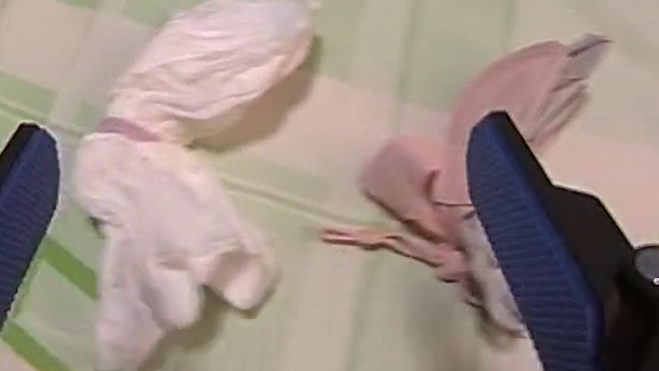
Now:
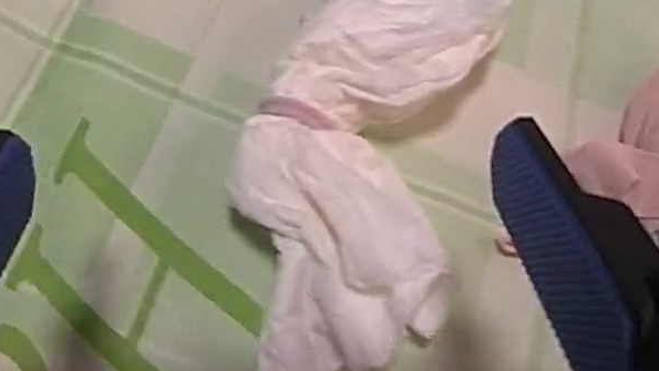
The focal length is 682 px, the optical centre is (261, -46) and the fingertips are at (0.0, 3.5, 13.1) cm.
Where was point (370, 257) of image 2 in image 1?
[165, 237]
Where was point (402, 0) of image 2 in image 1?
[214, 32]
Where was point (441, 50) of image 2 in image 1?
[242, 71]
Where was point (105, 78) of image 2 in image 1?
out of view
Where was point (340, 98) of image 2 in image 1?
[160, 115]
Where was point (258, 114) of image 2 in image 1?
[94, 132]
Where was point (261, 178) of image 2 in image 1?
[90, 181]
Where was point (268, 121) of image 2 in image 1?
[100, 137]
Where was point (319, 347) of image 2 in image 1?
[143, 312]
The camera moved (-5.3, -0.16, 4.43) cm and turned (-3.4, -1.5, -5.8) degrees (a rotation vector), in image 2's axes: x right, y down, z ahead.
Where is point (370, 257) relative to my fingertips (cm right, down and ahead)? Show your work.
Same point in image 1: (165, 237)
Lens distortion: too large to triangulate
Depth: about 14.3 cm
Right of the camera: about 2.5 cm
Down from the camera: about 6.9 cm
From the fingertips = (right, down, depth) - fingertips = (2.5, 6.9, 14.3) - (0.0, 3.5, 13.1) = (2.5, 3.4, 1.2) cm
Would closing now pinch that exact spot? no
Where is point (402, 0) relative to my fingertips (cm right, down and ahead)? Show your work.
Same point in image 1: (214, 32)
Lens distortion: small
Without the rotation = (214, 32) rotated by (3.4, 1.5, 5.8) degrees = (227, -13)
Disparity in x = 227 - 402 = -175 px
Pixels from centre = 227 - 261 = -34 px
Depth = (focal length * move right - pixels from centre * move ahead) / disparity = (682 * (-5.3) - (-34) * 4.43) / (-175) = (-3614.6 - (-150.62)) / (-175) = -3463.98 / (-175) = 19.8 cm
Right of the camera = (x - centre x) * depth / focal length = (402 - 261) * 19.8 / 682 = 4.1 cm
Down from the camera = (y - centre y) * depth / focal length = (0 - (-46)) * 19.8 / 682 = 1.3 cm
From the fingertips = (right, down, depth) - fingertips = (4.1, 1.3, 19.8) - (0.0, 3.5, 13.1) = (4.1, -2.2, 6.7) cm
Would closing now pinch that exact spot? no
